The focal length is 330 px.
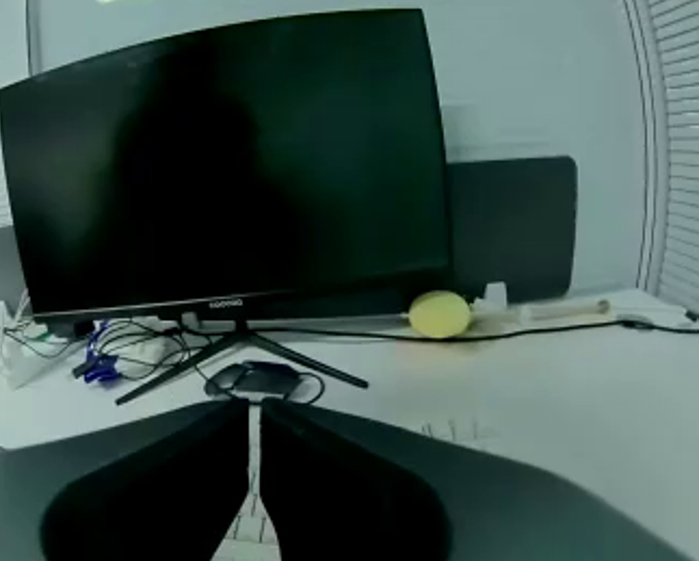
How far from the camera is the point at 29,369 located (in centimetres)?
36.0

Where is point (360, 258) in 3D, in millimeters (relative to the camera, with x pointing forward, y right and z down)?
(430, 15, -28)

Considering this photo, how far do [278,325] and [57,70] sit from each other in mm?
527

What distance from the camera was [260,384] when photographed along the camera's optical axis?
0.380 m

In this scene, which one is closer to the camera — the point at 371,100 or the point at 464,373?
the point at 371,100

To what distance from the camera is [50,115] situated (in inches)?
11.00

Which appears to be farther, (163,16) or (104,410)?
(163,16)

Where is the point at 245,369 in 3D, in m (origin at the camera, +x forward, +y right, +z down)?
(0.392, -0.126, 0.114)

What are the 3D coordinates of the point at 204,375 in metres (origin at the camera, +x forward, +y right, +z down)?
(0.433, -0.201, 0.143)

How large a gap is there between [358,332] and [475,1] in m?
0.603

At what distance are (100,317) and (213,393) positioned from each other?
19.7 centimetres

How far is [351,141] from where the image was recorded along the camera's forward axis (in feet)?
1.271

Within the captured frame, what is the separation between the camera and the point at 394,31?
362mm

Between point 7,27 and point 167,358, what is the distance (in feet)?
2.950

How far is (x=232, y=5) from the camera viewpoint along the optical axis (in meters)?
0.434

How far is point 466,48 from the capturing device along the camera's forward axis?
1.608 feet

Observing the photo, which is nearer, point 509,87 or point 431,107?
point 431,107

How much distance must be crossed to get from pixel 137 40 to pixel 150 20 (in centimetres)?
4.7

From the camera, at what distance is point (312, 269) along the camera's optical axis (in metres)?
0.419

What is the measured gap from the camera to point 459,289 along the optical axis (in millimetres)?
569

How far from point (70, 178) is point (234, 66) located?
26.6 cm
